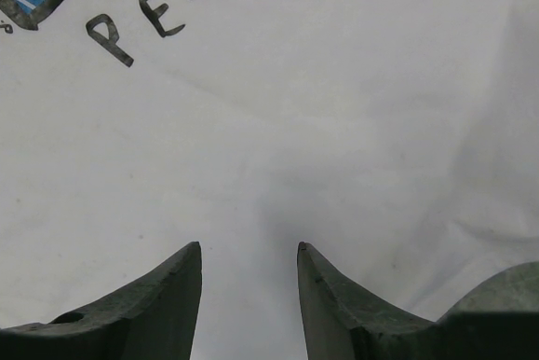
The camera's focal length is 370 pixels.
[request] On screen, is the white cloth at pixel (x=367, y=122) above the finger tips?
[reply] yes
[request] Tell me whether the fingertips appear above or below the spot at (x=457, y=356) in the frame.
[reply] above
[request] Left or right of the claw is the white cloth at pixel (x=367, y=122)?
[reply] right
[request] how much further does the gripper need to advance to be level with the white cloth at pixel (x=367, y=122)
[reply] 9.6 centimeters
